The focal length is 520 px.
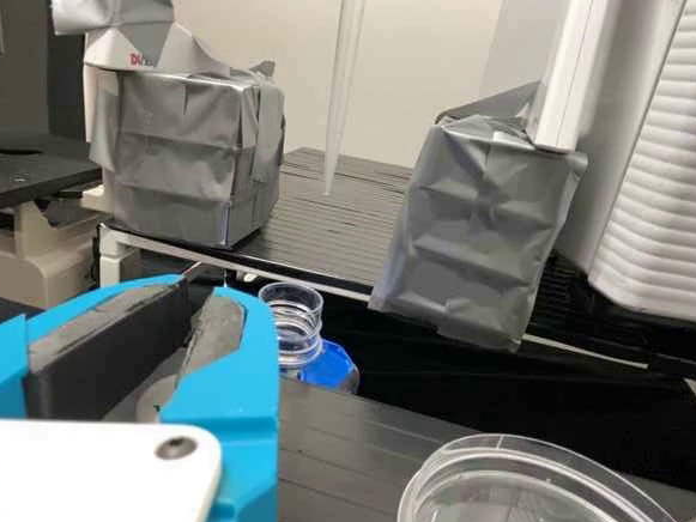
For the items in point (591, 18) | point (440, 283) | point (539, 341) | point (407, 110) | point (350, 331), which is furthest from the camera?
point (407, 110)

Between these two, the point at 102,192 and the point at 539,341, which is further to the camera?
the point at 102,192

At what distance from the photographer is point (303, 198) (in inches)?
21.98

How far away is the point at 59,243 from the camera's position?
0.437m

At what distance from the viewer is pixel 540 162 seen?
0.933 ft

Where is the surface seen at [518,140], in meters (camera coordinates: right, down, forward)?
(0.093, -0.066, 0.286)

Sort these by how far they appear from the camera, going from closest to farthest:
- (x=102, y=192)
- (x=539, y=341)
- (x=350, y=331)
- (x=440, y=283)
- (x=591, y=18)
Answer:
1. (x=591, y=18)
2. (x=440, y=283)
3. (x=539, y=341)
4. (x=102, y=192)
5. (x=350, y=331)

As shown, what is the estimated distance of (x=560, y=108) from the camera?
0.271 metres

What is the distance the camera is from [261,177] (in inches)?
15.64

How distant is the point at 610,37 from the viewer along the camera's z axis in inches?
12.73

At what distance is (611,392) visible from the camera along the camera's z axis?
55.4 cm

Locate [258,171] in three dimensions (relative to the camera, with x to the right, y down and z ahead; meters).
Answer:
(-0.067, -0.067, 0.387)

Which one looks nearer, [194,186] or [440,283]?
[440,283]

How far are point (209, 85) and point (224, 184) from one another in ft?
0.211

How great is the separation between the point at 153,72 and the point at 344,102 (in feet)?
0.459

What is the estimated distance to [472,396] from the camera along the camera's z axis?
53.9 cm

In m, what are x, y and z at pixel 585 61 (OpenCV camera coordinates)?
(0.120, -0.101, 0.268)

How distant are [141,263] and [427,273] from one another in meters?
0.233

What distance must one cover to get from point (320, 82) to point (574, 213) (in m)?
0.604

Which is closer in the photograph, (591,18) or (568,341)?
(591,18)

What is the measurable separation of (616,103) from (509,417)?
32.7cm

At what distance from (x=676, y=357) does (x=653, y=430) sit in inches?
9.09

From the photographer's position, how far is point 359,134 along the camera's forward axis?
2.829 ft
